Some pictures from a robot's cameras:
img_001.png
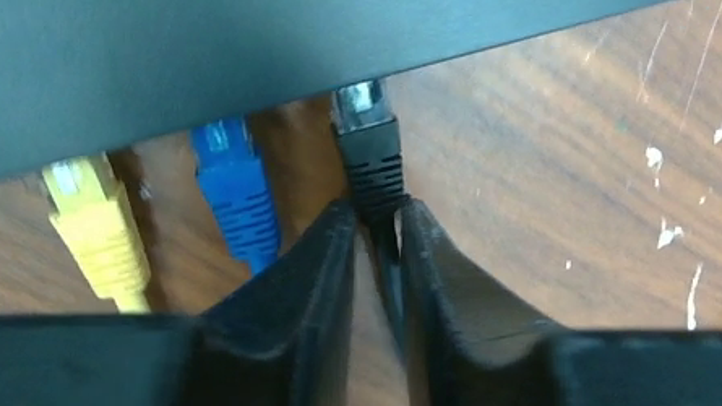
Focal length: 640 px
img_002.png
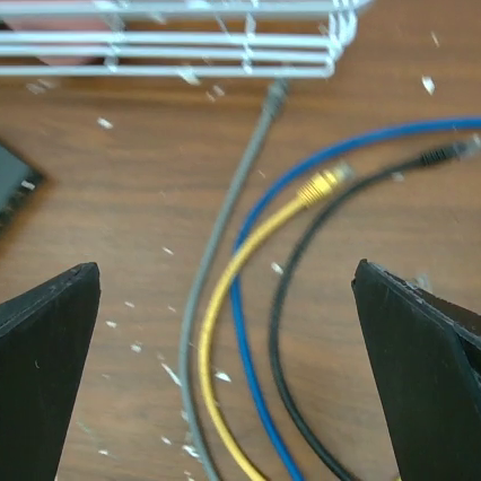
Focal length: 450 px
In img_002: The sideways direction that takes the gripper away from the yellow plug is left.
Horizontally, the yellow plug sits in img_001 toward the left.
